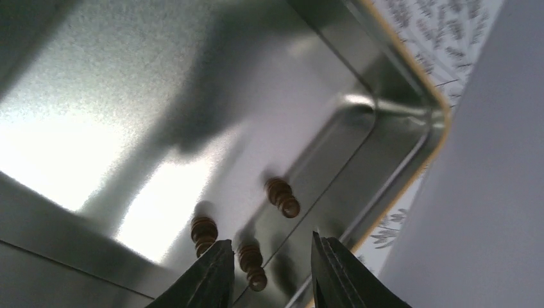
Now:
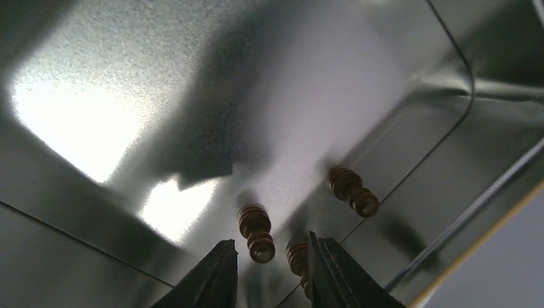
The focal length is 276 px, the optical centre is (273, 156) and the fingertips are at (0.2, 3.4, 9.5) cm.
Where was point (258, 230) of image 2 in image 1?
[205, 236]
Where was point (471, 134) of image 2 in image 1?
[377, 142]
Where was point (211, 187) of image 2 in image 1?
[174, 202]
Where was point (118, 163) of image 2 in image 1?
[94, 190]
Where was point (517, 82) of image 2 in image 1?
[399, 102]
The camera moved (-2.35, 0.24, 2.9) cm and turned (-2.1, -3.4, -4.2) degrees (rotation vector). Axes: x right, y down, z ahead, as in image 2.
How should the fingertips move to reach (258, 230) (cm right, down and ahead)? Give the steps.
Same point in image 1: (205, 236)
Lens distortion: small
Corrected for the turn = (205, 236) rotated by (2.1, 3.4, 4.2) degrees = (218, 220)
Parallax in x = 218 - 258 = -40 px
Pixels from centre = 218 - 273 = -55 px
Depth = (focal length * move right - pixels from centre * move ahead) / parallax = (276 * (-2.35) - (-55) * 2.9) / (-40) = (-648.6 - (-159.5)) / (-40) = -489.1 / (-40) = 12.2 cm
Right of the camera = (x - centre x) * depth / focal length = (258 - 273) * 12.2 / 276 = -0.7 cm
Down from the camera = (y - centre y) * depth / focal length = (230 - 156) * 12.2 / 276 = 3.3 cm
Offset = (right, down, depth) - fingertips = (-0.7, 3.3, 12.2) - (0.2, 3.4, 9.5) = (-0.9, -0.1, 2.7) cm
Between the fingers? no
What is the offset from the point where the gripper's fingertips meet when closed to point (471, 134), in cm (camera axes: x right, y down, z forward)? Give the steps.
Same point in image 1: (377, 142)
Lens distortion: small
Corrected for the turn = (377, 142) rotated by (2.1, 3.4, 4.2) degrees = (398, 140)
Parallax in x = 398 - 471 = -73 px
Pixels from centre = 398 - 273 = 125 px
Depth = (focal length * move right - pixels from centre * move ahead) / parallax = (276 * (-2.35) - 125 * 2.9) / (-73) = (-648.6 - 362.5) / (-73) = -1011.1 / (-73) = 13.9 cm
Right of the camera = (x - centre x) * depth / focal length = (471 - 273) * 13.9 / 276 = 10.0 cm
Down from the camera = (y - centre y) * depth / focal length = (134 - 156) * 13.9 / 276 = -1.1 cm
Offset = (right, down, depth) - fingertips = (10.0, -1.1, 13.9) - (0.2, 3.4, 9.5) = (9.8, -4.5, 4.4) cm
Between the fingers? no
